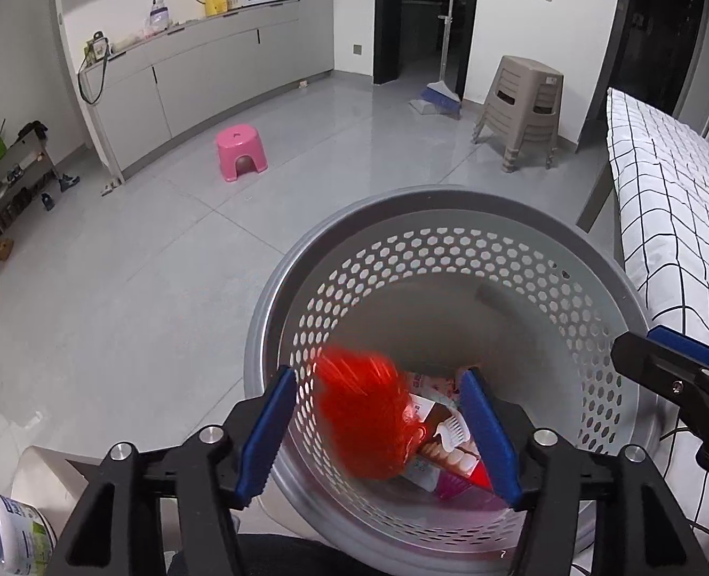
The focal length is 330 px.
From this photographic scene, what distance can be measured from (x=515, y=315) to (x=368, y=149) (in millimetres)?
1608

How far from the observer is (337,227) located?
22.5 centimetres

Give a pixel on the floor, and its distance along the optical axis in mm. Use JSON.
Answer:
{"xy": [166, 263], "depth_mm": 1214}

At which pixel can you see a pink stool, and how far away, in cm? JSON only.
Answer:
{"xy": [240, 153], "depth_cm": 147.3}

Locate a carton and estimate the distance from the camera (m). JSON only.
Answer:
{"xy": [451, 447], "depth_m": 0.236}

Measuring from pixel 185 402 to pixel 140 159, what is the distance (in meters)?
1.696

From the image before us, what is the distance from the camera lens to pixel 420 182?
1484 millimetres

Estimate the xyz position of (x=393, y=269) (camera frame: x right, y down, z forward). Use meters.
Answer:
(0.035, -0.016, 0.286)

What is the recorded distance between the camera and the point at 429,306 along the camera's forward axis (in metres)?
0.321

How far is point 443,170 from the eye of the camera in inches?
60.91

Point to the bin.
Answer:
(272, 359)

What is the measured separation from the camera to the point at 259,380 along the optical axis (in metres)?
0.156

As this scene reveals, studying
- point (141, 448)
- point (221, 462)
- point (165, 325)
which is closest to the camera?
point (221, 462)

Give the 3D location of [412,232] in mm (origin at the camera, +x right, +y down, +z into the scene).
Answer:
(48, -46, 263)

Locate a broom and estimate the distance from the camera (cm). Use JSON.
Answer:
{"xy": [440, 92], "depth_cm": 183.8}

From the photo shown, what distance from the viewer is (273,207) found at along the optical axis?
1388mm

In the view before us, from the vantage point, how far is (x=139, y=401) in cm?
85.7

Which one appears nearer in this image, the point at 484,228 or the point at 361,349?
the point at 484,228

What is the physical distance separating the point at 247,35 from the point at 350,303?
2.449m

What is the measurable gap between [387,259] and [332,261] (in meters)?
0.059

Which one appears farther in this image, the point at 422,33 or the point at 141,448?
the point at 422,33

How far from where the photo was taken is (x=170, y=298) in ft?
3.618
